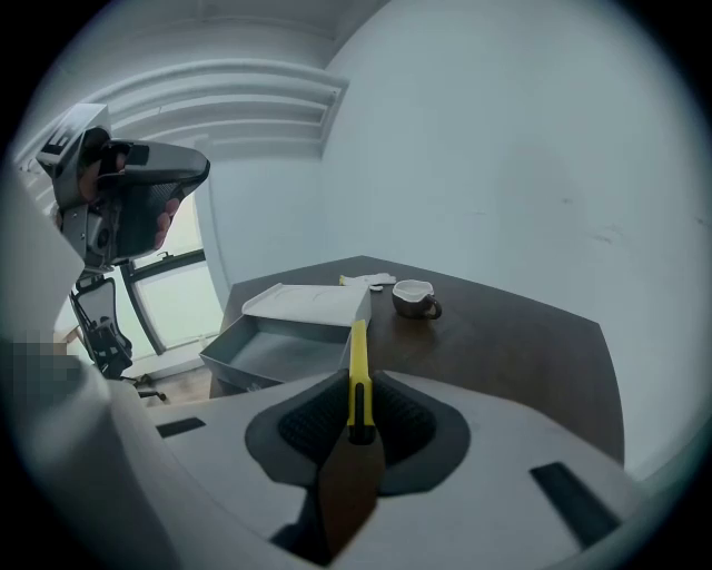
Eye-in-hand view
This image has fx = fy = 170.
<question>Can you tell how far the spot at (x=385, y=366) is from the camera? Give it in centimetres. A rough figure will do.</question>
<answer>The camera is 26 cm from the spot at (x=385, y=366).</answer>
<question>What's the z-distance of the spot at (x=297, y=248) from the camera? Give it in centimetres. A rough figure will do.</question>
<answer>That's 147 cm.</answer>
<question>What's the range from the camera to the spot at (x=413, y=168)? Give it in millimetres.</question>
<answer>Roughly 656 mm.</answer>
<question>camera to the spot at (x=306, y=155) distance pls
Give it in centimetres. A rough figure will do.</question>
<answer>Roughly 125 cm.</answer>
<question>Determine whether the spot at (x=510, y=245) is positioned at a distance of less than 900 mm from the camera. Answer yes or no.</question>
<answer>Yes</answer>
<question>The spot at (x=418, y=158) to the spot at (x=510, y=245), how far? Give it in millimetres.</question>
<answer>Roughly 526 mm.</answer>
